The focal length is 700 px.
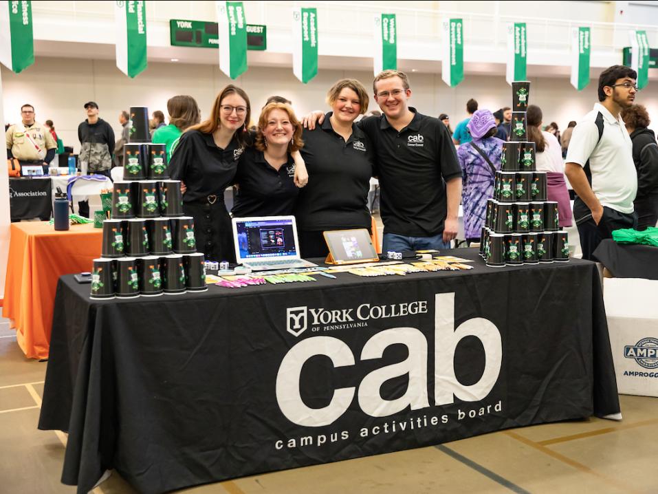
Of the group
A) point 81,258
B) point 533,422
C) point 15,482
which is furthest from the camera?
point 81,258

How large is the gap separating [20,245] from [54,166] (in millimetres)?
6861

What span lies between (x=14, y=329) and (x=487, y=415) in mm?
3557

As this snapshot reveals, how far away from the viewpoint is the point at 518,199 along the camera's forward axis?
313cm

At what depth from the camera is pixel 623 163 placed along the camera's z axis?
391 cm

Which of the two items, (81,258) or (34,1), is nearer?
(81,258)

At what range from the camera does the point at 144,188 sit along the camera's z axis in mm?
2547

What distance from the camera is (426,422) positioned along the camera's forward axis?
2.90m

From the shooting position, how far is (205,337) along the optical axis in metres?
2.49

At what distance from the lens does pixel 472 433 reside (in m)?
2.99

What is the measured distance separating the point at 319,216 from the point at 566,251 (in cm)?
116

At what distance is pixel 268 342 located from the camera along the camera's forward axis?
2.59 metres

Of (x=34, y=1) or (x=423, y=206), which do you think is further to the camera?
(x=34, y=1)

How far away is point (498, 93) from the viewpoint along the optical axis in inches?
787

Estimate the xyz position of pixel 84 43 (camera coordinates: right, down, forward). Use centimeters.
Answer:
(-465, -387, 1338)

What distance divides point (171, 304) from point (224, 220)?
1179 mm

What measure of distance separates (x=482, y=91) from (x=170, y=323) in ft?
61.1

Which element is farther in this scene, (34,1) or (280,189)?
(34,1)

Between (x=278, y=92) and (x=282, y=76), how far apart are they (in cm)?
41

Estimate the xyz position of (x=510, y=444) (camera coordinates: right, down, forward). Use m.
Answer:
(0.76, 0.82, 2.93)

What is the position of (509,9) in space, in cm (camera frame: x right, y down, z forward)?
(498, -652, 1938)

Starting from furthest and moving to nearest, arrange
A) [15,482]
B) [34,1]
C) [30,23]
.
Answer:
[34,1] > [30,23] > [15,482]

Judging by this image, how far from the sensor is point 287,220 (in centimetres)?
315
